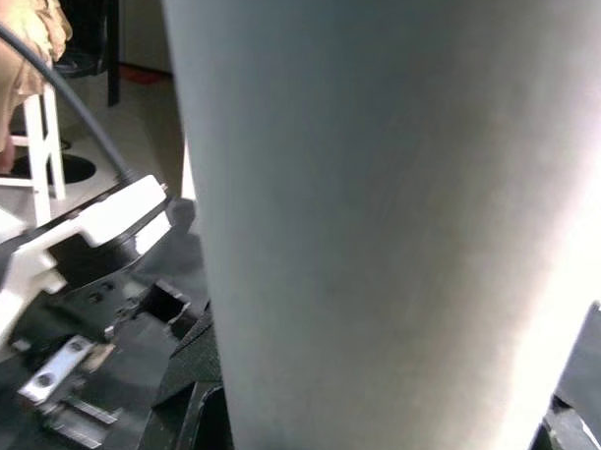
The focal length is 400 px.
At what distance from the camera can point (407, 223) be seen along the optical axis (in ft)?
0.138

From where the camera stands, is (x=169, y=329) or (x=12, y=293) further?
(x=169, y=329)

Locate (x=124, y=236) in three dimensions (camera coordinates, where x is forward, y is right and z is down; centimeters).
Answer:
(16.6, -7.4, 0.5)

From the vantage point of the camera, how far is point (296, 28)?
0.037 metres

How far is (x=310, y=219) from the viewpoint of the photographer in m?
0.044

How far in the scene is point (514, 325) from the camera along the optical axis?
0.048m

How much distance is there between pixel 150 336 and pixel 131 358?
0.019 metres

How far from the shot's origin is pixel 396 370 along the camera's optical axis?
0.163ft

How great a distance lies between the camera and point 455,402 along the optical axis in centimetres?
5.2

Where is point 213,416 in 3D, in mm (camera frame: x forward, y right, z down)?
(64, -14, 31)

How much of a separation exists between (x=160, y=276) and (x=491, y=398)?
29.8 cm

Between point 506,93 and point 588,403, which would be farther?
point 588,403

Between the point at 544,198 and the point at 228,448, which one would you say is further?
the point at 228,448

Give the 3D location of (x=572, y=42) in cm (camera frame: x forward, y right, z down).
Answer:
(3.6, 2.5, -1.7)

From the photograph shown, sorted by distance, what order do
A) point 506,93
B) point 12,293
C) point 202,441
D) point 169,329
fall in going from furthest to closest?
1. point 169,329
2. point 12,293
3. point 202,441
4. point 506,93

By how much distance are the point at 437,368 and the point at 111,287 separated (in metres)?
0.170

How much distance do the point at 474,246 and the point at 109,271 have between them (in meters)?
0.157

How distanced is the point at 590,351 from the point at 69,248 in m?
0.412

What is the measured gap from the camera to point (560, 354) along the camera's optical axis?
56 mm

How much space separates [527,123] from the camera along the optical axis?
3.8 cm

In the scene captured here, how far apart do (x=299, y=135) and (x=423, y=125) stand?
0.041 feet

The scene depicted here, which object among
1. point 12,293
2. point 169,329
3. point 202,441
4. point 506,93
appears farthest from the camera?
point 169,329

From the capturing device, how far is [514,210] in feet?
0.136
